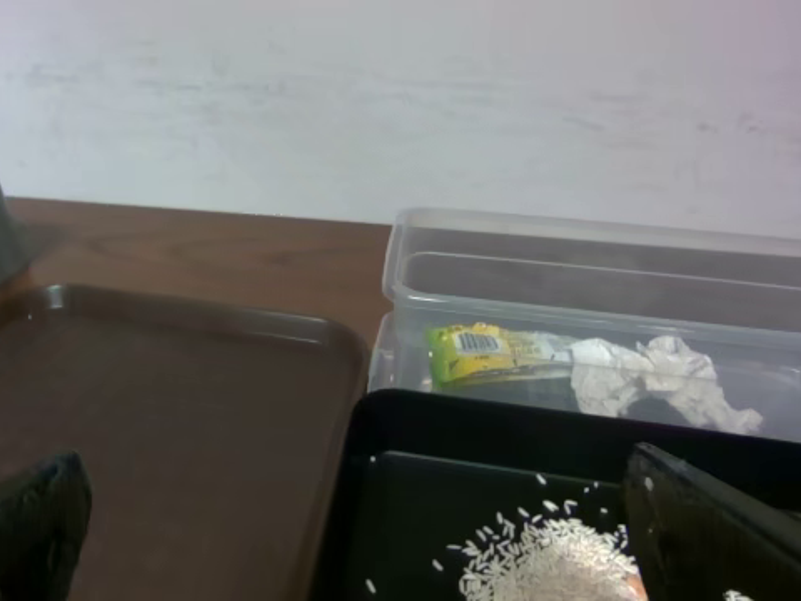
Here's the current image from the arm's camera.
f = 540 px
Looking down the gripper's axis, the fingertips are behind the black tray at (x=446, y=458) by 7.0 inches.
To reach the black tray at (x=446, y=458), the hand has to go right.
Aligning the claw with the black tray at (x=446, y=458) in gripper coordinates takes 2.3 inches right and 5.8 inches down.
